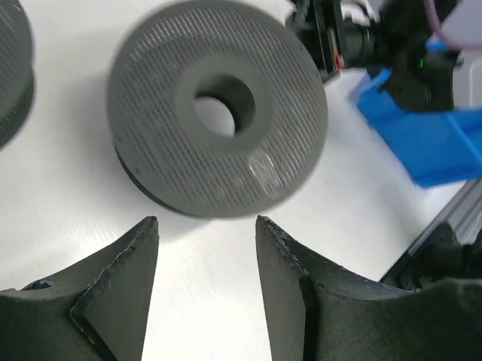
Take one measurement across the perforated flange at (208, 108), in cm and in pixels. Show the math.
Actual size ~ 19.6 cm
Endpoints: (108, 108), (327, 108)
Size in pixels = 327 - 108 = 219 px
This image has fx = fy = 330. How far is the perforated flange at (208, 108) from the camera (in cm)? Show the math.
Depth = focal length * actual size / size in pixels = 330 * 19.6 / 219 = 29.5 cm
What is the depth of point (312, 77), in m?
0.30
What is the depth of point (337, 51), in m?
0.36
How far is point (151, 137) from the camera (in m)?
0.26
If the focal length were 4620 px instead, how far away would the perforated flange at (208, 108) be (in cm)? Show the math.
Depth = focal length * actual size / size in pixels = 4620 * 19.6 / 219 = 413.5 cm
